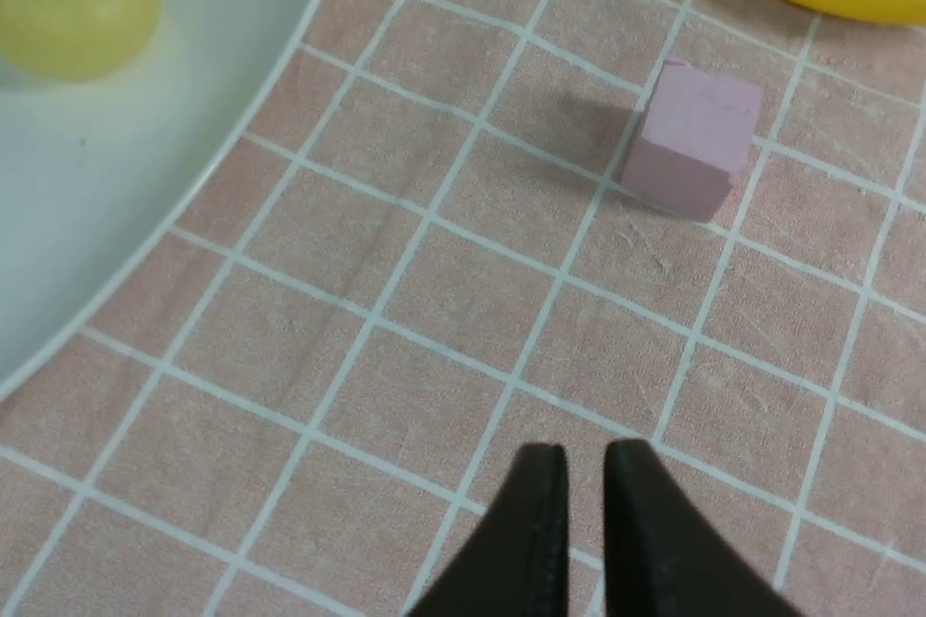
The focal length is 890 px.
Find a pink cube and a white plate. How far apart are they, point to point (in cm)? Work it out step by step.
Pink cube: pixel (694, 138), depth ≈ 28.0 cm
White plate: pixel (50, 172), depth ≈ 28.4 cm
Difference in the image plane ≈ 20.3 cm
Depth difference = 28.4 - 28.0 = 0.4 cm
Distance = √(difference in the image plane² + depth difference²) = √(20.3² + 0.4²) = 20.3 cm
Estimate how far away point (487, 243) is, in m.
0.30
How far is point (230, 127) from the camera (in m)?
0.28
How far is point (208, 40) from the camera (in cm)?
30.7
